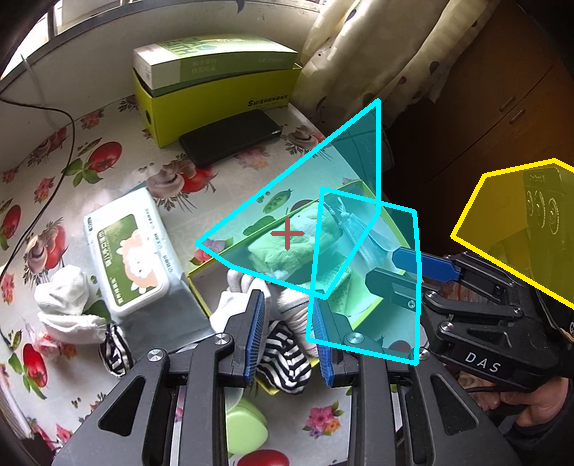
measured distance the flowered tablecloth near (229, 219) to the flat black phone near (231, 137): 0.14 meters
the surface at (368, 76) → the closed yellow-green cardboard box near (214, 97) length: 0.34 meters
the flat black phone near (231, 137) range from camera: 0.32 meters
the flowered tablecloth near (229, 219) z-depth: 0.28 meters
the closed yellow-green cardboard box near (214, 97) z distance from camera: 0.27 meters
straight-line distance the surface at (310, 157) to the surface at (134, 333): 0.36 meters
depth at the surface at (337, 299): 0.26 meters
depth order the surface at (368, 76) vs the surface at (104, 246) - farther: The surface at (368, 76)
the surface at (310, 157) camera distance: 0.36 meters
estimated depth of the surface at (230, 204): 0.29 meters
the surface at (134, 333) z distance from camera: 0.16 meters
